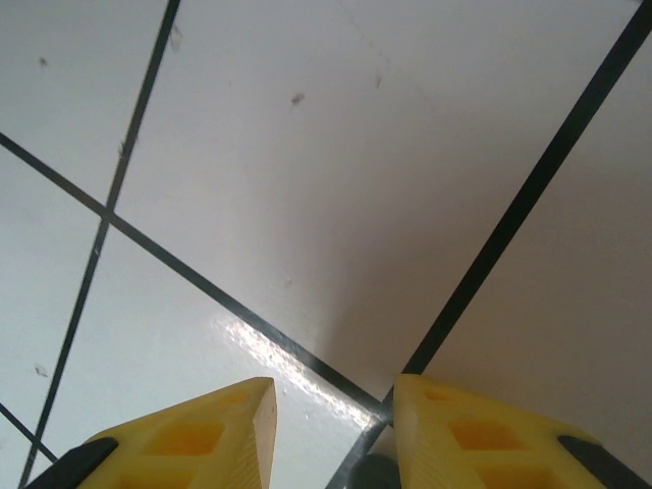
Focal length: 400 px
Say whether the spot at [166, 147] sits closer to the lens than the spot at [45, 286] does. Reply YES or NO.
YES
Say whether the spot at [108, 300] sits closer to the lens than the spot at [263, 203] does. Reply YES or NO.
NO
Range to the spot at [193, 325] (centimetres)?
11.7 cm
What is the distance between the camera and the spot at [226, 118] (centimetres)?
10.4 cm
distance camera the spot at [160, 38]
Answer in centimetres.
10.8 cm
